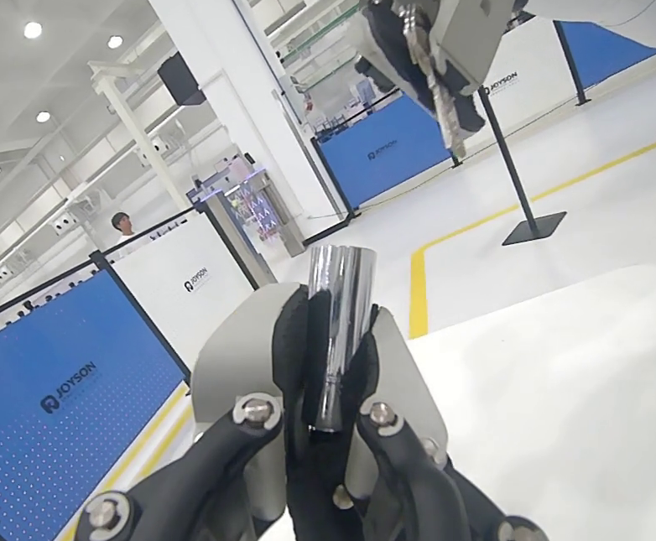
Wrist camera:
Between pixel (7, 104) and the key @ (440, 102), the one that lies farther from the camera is pixel (7, 104).
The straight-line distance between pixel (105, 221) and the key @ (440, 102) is 6.73 m.
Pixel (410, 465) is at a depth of 0.07 m.
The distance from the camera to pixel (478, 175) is 4.19 m.
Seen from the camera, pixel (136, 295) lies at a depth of 2.76 m.
